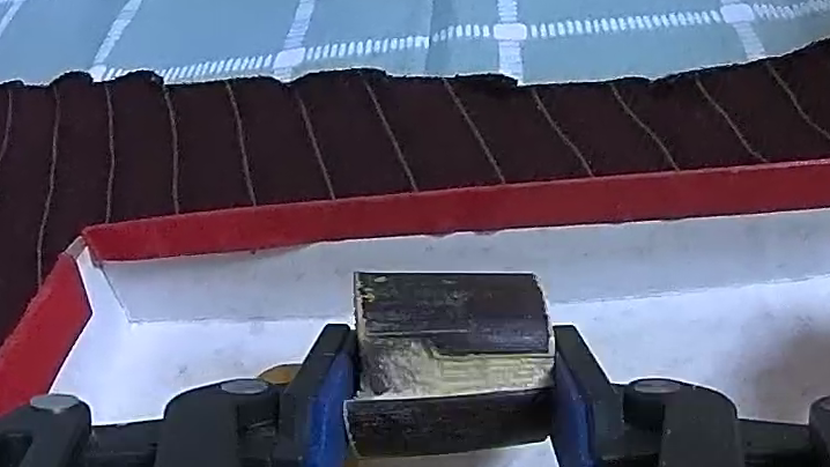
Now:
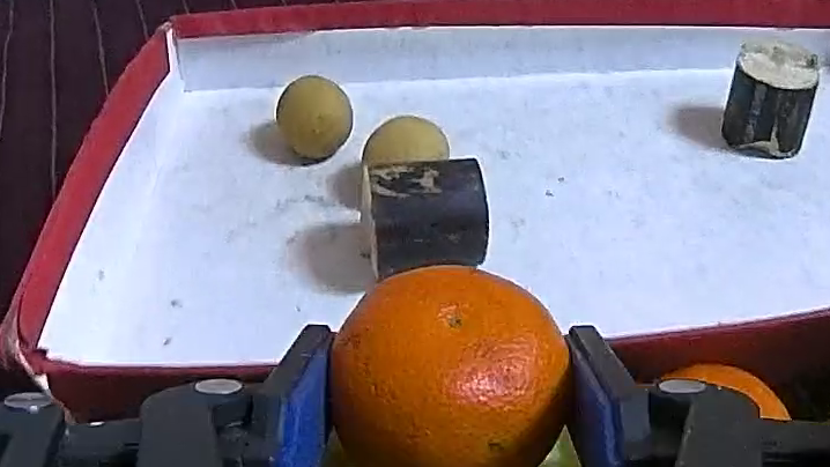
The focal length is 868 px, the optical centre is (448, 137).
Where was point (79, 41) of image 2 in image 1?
[24, 194]
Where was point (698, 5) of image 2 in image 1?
out of view
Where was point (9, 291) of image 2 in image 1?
out of view
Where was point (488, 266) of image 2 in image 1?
out of view
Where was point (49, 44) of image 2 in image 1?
out of view
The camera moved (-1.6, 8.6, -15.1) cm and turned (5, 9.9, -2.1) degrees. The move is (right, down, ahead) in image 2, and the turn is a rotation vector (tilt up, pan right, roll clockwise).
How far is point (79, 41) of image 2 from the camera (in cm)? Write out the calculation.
Match in image 1: (24, 194)
Lens distortion: too large to triangulate
Depth ≈ 40.4 cm
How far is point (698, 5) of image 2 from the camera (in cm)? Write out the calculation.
Match in image 1: out of view, so can't triangulate
Depth ≈ 36.3 cm
